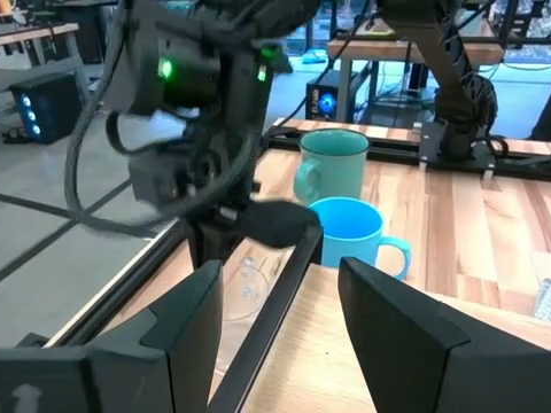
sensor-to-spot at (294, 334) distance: 21.5 centimeters
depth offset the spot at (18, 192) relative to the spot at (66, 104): -74.1 centimeters
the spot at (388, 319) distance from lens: 7.8 centimeters
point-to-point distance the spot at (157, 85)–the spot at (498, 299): 42.8 centimeters
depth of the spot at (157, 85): 24.9 centimeters
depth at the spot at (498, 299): 44.1 centimeters
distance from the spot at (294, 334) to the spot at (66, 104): 354.5 centimeters
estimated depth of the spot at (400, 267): 48.7 centimeters
